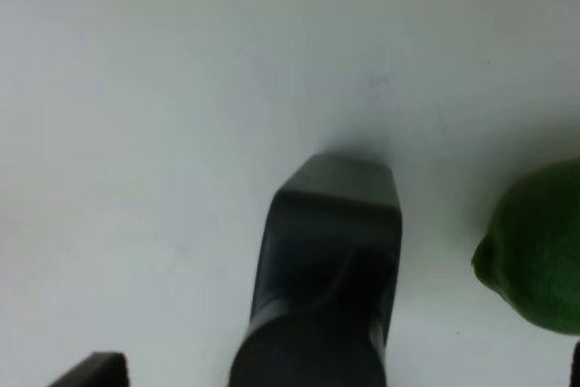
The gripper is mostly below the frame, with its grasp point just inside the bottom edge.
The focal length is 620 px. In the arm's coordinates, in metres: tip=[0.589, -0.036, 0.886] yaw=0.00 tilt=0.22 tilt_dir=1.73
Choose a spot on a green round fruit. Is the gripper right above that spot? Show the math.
Green round fruit: at (568, 250)
Spot straight below the gripper: (344, 370)
Error right in the picture ≈ 0.071 m
Error up in the picture ≈ 0.006 m
Picture right, in the arm's axes = (cos(yaw), sin(yaw)) = (cos(0.00), sin(0.00)) = (1.000, 0.000)
Picture up, in the arm's axes = (-sin(yaw), cos(yaw)) = (0.000, 1.000)
Move = error right · picture right + error up · picture up = 0.071 · (1.000, 0.000) + 0.006 · (0.000, 1.000) = (0.071, 0.006) m
New position = tip + move = (0.589, -0.036) + (0.071, 0.006) = (0.660, -0.030) m
Distance to move = √(0.071² + 0.006²) = 0.071 m
Lined up (within 0.02 m)? 0.071 ≥ 0.02, so no
